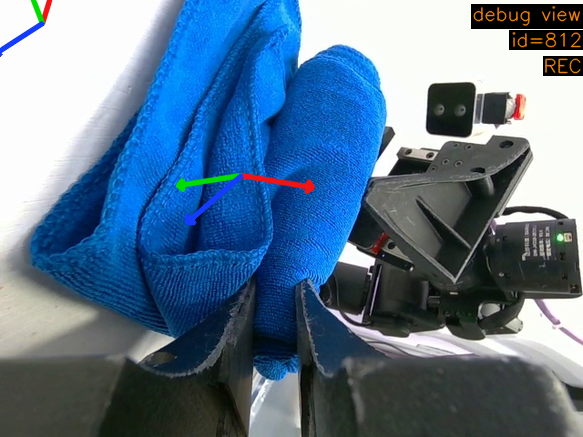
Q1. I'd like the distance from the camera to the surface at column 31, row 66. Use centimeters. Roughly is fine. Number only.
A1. 7

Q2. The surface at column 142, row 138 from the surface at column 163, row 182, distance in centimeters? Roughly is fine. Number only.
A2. 2

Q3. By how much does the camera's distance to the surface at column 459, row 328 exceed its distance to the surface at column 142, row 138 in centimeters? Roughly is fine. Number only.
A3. 25

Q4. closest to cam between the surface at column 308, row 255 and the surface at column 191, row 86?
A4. surface at column 191, row 86

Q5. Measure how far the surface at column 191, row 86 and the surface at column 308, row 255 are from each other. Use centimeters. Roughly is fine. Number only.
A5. 7

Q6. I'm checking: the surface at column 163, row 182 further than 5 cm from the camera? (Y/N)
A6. Y.

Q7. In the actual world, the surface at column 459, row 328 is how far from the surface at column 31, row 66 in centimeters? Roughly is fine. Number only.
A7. 37

